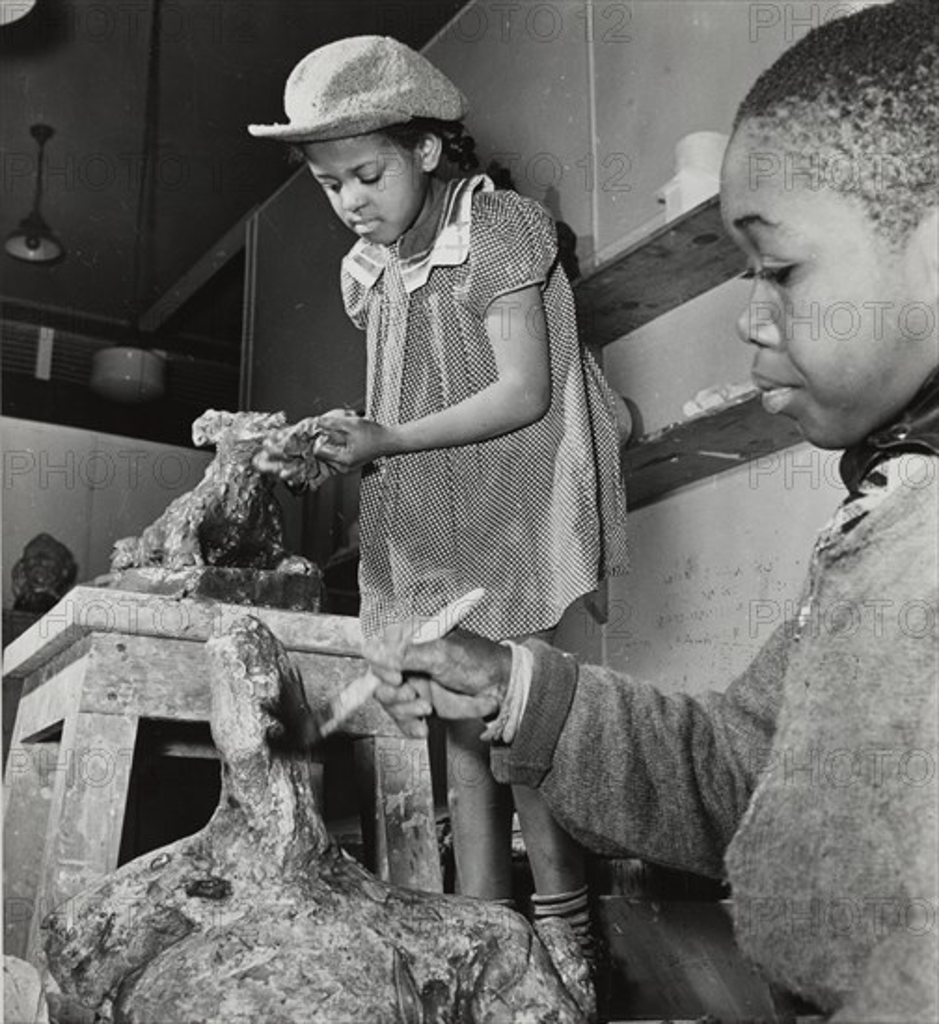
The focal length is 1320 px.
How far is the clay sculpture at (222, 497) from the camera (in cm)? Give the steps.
Endpoints: (109, 566), (315, 567)
True size ≈ 27.3 cm
Apparent size = √((315 - 109)² + (567 - 566)²) = 206 px
Depth = focal length × true size / apparent size = 1320 × 27.3 / 206 = 174.9 cm
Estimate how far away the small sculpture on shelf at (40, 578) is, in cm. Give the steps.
Endpoints: (42, 532), (42, 613)
True size ≈ 24.1 cm
Apparent size = 613 - 532 = 81 px
Depth = focal length × true size / apparent size = 1320 × 24.1 / 81 = 392.7 cm
